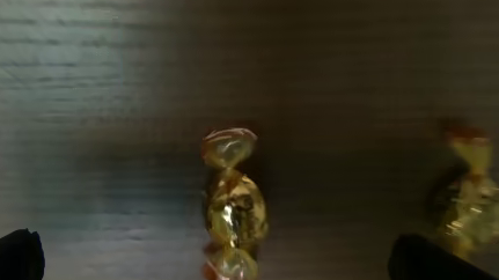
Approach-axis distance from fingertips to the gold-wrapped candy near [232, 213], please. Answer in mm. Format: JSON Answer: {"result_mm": 15}
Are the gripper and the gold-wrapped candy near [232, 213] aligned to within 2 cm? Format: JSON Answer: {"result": true}
